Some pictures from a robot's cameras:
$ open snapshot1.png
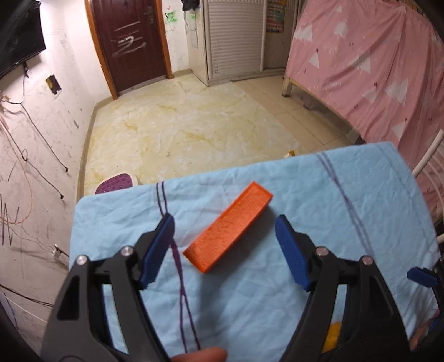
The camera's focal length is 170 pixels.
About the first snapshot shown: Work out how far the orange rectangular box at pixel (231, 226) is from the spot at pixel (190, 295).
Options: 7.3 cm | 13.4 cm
7.3 cm
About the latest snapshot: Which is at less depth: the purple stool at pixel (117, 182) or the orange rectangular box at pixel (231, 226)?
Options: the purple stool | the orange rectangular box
the orange rectangular box
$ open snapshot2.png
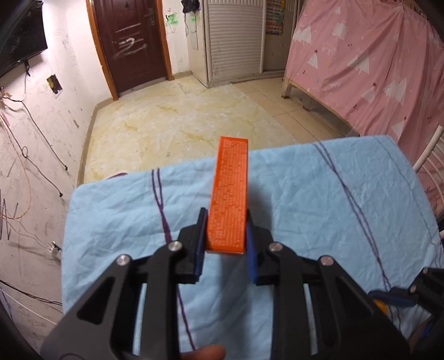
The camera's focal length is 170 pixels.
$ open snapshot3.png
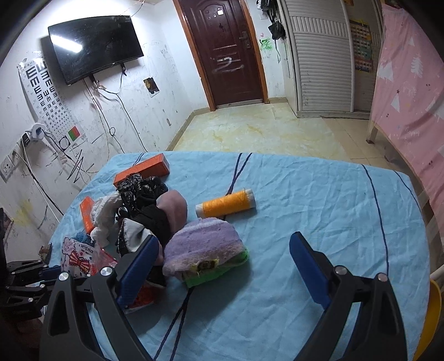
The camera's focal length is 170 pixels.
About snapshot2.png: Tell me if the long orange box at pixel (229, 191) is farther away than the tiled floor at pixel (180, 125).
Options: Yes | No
No
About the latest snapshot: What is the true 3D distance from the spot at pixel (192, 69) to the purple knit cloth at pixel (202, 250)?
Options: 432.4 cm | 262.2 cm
262.2 cm
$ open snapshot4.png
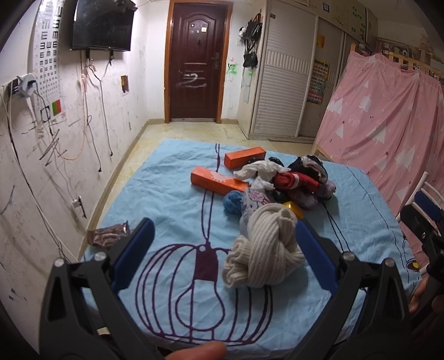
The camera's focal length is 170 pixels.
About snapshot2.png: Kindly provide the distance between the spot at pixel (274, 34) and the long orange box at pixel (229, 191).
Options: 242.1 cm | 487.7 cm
242.1 cm
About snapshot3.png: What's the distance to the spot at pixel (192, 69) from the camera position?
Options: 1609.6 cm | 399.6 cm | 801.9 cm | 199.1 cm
199.1 cm
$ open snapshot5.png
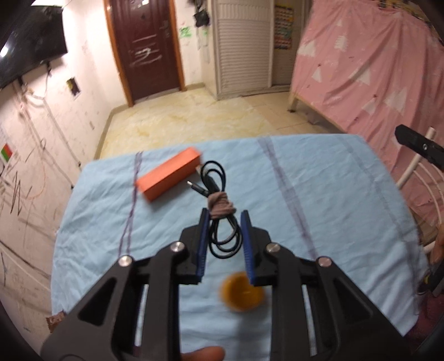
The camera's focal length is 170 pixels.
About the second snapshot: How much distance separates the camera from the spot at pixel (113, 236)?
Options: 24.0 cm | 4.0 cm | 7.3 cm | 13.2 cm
13.2 cm
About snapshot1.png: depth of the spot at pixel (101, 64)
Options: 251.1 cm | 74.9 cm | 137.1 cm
137.1 cm
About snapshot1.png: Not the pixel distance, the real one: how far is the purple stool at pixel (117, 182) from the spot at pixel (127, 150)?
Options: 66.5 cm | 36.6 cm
36.6 cm
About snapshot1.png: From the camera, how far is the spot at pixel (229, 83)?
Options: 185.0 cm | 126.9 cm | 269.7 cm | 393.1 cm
185.0 cm
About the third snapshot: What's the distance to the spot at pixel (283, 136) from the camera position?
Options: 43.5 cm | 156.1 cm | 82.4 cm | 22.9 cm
156.1 cm
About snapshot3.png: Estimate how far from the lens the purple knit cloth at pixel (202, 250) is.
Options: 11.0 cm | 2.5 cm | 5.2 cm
11.0 cm
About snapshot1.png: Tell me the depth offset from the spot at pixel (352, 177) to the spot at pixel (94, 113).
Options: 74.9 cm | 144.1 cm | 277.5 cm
144.1 cm
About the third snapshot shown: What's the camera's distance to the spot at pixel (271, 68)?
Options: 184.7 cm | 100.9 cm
184.7 cm
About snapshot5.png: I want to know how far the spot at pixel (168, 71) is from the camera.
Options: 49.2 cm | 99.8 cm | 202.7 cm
202.7 cm
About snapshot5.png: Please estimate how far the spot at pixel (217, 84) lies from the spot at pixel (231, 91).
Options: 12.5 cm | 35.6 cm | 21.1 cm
21.1 cm
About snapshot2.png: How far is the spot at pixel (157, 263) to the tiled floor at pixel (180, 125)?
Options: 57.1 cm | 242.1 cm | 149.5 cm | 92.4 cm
149.5 cm
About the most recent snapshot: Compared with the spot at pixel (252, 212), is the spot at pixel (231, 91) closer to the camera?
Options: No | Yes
No
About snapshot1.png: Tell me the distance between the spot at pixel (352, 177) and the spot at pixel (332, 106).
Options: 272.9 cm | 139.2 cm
139.2 cm
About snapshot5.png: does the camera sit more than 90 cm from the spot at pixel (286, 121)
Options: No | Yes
Yes
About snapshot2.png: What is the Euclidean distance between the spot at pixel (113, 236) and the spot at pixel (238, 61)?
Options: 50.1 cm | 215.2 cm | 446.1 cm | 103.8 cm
215.2 cm
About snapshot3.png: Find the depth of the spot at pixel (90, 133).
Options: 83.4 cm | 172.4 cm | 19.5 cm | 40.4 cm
83.4 cm
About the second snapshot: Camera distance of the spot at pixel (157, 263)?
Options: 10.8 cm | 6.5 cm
6.5 cm
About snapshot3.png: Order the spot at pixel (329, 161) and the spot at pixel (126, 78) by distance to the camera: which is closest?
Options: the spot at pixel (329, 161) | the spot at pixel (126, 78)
the spot at pixel (329, 161)
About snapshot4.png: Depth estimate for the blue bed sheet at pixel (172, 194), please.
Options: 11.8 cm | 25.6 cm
25.6 cm
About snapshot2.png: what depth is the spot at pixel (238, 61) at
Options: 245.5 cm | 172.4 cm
172.4 cm
